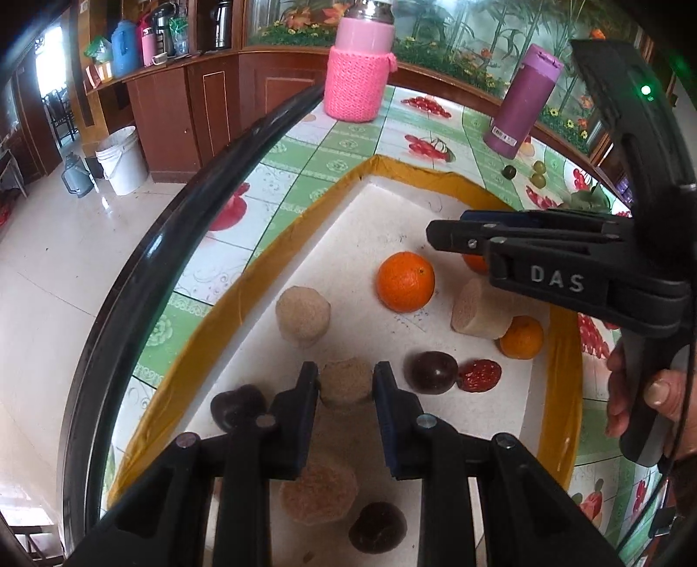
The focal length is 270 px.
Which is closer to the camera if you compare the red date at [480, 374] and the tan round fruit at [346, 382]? the tan round fruit
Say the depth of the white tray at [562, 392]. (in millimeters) roughly 116 mm
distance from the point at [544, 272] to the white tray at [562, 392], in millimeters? roughly 105 mm
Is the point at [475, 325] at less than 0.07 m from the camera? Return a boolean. false
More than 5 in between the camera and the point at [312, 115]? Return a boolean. true
